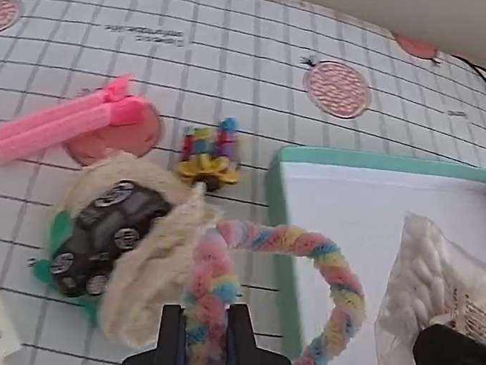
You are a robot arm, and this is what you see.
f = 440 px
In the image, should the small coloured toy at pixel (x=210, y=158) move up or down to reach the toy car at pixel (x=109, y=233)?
down
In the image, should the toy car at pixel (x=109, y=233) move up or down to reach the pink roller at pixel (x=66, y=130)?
up
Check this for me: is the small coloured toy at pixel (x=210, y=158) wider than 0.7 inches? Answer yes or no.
yes
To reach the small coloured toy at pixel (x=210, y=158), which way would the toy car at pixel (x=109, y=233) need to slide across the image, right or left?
right
